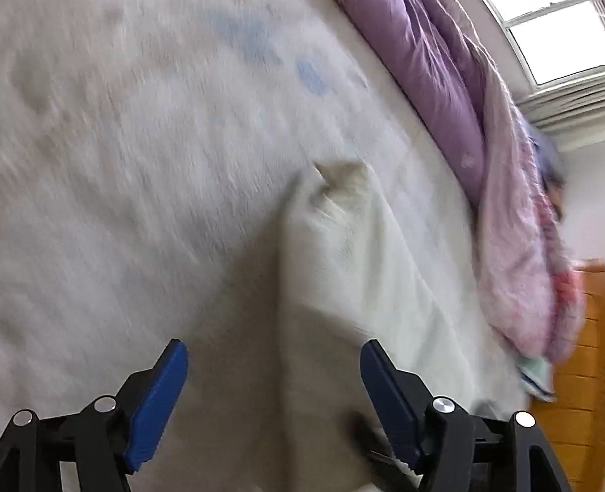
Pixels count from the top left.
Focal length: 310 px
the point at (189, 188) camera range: 0.219 meters.
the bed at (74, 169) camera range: 0.162 meters.
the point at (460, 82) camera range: 0.629 meters.
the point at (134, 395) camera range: 0.071 meters.
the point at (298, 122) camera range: 0.311 meters.
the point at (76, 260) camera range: 0.160 meters.
